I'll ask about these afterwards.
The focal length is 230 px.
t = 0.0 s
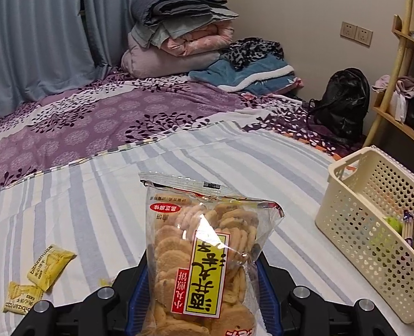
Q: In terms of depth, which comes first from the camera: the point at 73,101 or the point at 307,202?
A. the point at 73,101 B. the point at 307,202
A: B
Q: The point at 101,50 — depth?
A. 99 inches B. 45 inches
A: B
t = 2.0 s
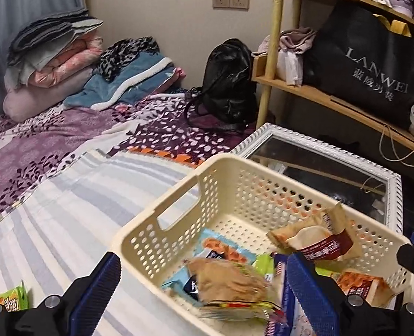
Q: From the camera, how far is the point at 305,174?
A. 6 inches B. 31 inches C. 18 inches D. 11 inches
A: C
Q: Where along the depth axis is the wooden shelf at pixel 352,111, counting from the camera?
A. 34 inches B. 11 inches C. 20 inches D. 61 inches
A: C
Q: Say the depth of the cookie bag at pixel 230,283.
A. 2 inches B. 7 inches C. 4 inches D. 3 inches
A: B
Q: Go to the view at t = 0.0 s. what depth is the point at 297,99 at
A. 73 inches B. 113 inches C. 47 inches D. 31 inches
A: C
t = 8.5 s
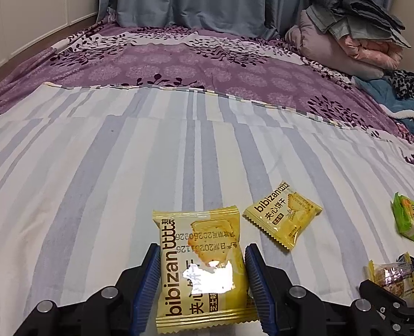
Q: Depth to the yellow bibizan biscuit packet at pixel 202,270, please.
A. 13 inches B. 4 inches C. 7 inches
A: B
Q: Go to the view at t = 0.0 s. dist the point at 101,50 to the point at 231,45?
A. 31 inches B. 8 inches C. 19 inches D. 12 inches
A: A
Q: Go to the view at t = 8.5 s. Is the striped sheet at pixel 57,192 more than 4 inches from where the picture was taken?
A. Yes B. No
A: A
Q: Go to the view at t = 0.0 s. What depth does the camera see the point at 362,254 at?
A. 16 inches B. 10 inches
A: B
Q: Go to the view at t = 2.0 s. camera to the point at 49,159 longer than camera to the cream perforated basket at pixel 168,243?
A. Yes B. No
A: A
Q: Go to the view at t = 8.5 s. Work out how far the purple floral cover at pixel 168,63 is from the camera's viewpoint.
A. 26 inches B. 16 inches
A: A
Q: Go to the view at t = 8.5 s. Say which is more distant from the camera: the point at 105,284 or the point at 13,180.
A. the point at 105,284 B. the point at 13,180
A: B
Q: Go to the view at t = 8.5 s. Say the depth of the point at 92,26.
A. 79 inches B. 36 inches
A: B
